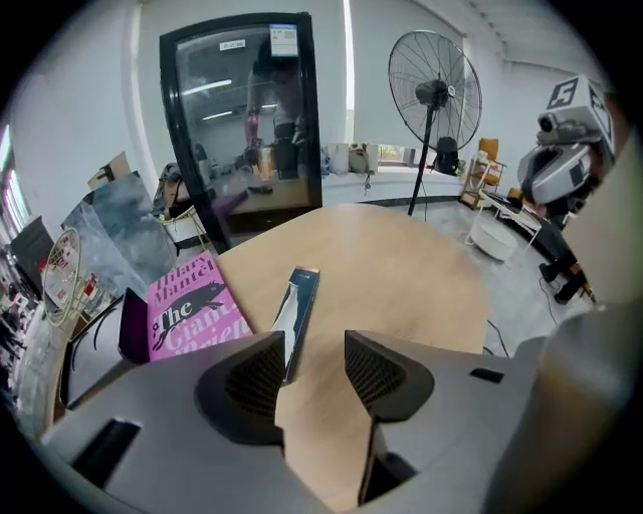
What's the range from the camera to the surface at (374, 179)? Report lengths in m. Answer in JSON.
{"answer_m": 1.261}

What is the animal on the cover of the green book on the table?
The book with a dark animal on its cover is pink, not green, and the animal looks like a dog or similar four-legged creature.

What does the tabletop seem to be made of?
Light-coloured wood or wood laminate

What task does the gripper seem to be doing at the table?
It seems to be handling or arranging the books and other items on the table.

